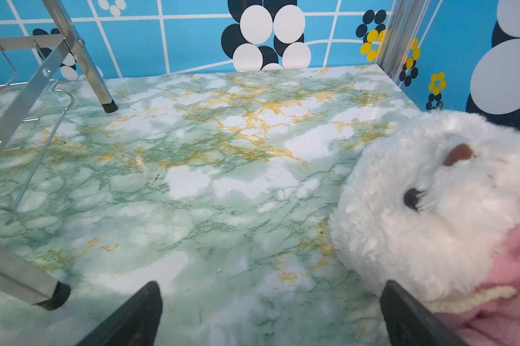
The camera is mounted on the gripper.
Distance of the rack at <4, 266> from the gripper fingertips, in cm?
Roughly 14.4 centimetres

